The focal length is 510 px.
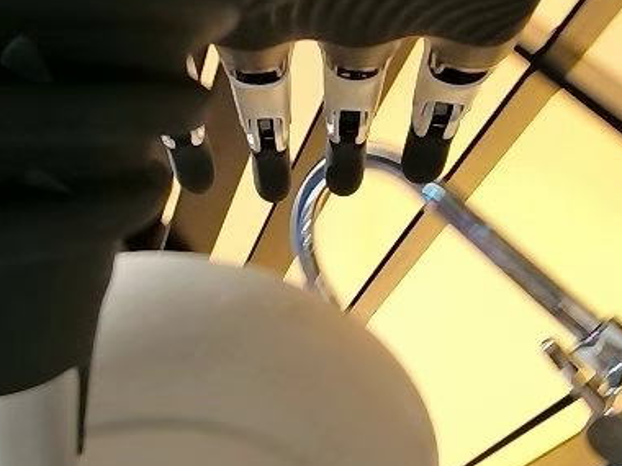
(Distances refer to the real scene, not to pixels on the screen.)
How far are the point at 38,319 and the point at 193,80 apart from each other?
0.034m

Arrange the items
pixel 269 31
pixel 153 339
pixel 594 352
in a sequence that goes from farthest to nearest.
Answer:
pixel 594 352, pixel 153 339, pixel 269 31

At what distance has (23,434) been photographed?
0.062 m

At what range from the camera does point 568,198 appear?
648mm

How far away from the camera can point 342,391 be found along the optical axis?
17.9 centimetres

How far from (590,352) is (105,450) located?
0.339 meters

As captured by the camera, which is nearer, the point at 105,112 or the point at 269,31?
the point at 105,112

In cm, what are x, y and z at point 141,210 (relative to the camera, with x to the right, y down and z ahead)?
(-2.0, -0.3, 6.2)

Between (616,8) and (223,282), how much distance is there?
564 millimetres

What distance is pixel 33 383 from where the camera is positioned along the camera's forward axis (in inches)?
2.39

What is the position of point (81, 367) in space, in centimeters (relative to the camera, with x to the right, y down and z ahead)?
(-3.1, 1.8, 6.7)

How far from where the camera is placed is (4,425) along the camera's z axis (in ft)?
0.197

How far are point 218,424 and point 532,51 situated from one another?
0.583 meters

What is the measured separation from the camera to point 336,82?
0.152 metres

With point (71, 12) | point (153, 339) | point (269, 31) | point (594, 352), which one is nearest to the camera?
point (71, 12)

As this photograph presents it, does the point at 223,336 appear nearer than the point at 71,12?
No

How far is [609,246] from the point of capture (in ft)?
2.088

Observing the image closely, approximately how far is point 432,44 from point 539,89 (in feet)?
1.870

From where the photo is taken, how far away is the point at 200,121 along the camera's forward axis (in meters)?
0.067

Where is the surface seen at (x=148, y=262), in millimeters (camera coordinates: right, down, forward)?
(-53, 9, 165)

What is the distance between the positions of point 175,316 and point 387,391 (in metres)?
0.082

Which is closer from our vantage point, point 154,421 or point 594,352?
point 154,421

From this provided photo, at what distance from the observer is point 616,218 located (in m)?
0.623
